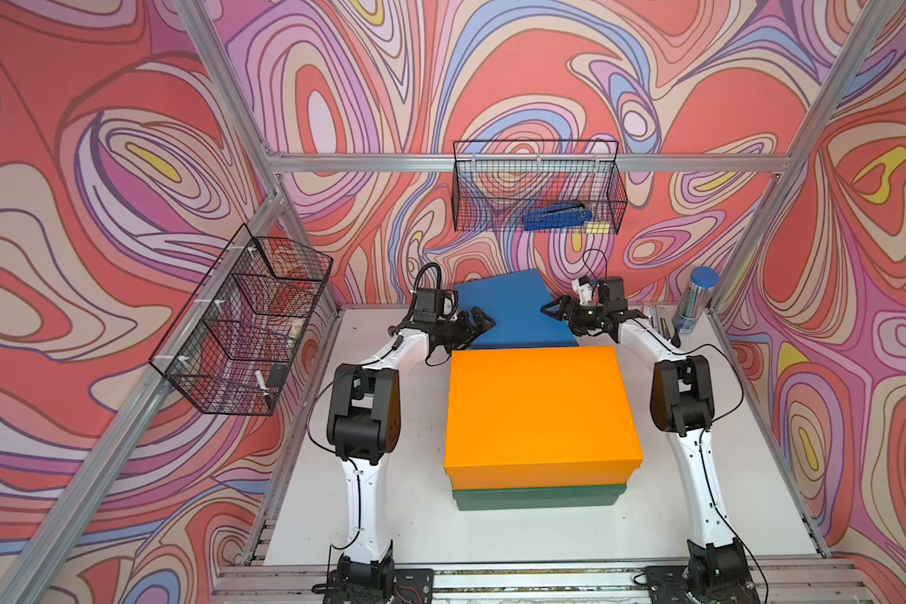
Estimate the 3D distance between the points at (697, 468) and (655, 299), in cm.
69.7
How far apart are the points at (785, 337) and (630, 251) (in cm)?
43.9
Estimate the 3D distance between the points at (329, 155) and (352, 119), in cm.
9.8
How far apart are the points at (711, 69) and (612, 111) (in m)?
0.20
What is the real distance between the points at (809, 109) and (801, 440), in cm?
71.5
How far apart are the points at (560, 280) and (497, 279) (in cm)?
19.3
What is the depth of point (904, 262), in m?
0.67
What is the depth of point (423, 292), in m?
0.83
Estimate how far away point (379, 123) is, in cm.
86.8
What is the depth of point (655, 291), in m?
1.25
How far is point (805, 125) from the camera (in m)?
0.85
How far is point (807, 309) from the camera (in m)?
0.88
